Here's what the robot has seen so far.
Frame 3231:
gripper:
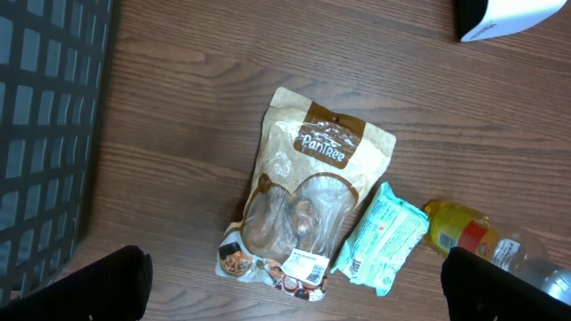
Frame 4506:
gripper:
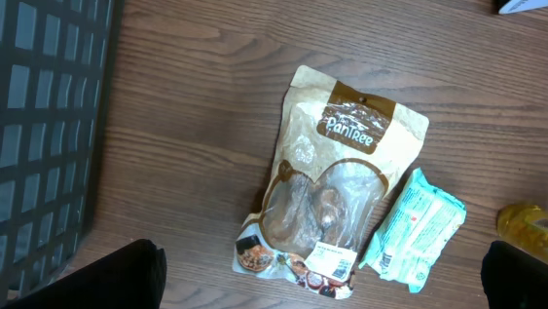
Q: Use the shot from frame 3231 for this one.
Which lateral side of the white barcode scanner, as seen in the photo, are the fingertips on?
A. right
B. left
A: B
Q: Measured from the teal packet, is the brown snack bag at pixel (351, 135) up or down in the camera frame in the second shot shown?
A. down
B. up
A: B
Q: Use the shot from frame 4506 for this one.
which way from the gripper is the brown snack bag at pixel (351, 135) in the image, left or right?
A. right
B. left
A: A
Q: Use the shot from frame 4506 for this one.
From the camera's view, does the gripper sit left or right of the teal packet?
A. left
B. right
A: A
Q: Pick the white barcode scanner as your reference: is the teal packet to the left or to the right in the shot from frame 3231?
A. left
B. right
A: A
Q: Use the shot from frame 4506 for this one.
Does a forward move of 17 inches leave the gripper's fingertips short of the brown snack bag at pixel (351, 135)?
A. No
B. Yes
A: A
